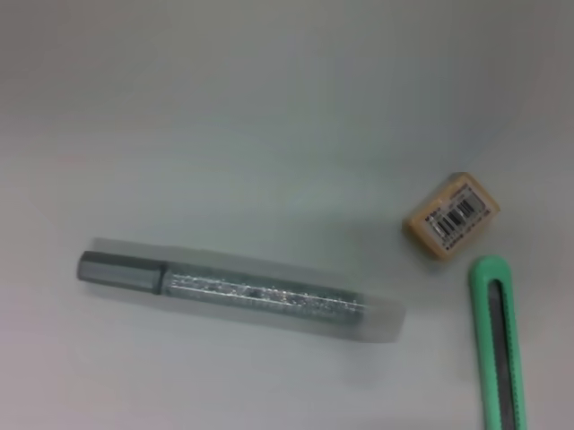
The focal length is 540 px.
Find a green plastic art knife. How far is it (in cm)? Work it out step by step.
Location: (491, 278)
Edges: (478, 346), (518, 341)
Apparent size = √((518 − 478)² + (346 − 341)²) = 40 px
Physical size ≈ 1.6 cm
Depth = focal length × physical size ÷ apparent size = 540 × 1.6 ÷ 40 = 21.6 cm
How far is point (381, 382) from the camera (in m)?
0.224
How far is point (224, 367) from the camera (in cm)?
22.2
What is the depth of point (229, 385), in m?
0.222
